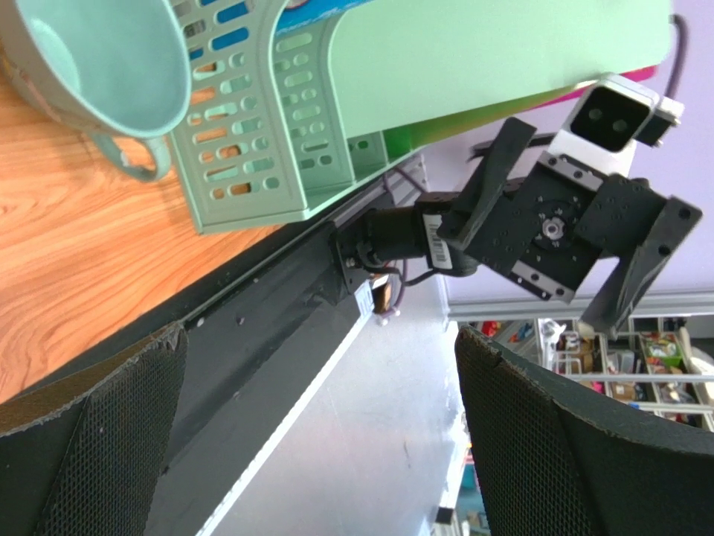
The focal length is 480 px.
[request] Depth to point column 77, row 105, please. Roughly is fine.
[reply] about 8 in
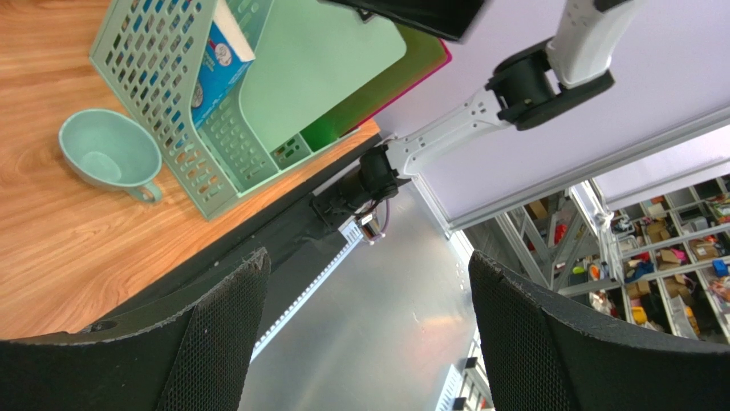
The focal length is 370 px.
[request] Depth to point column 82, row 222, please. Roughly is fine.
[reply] about 16 in
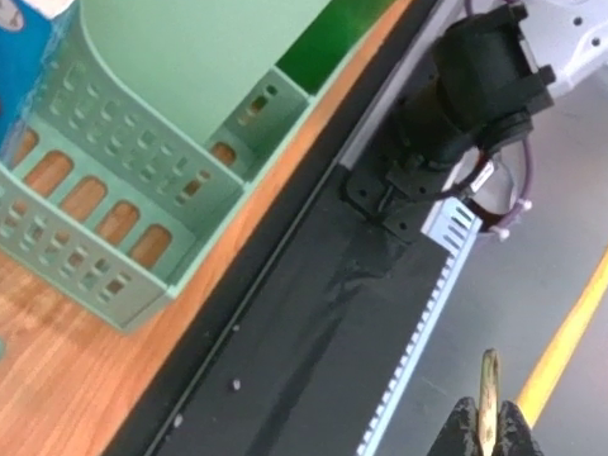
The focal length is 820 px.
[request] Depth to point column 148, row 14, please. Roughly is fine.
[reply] about 19 in
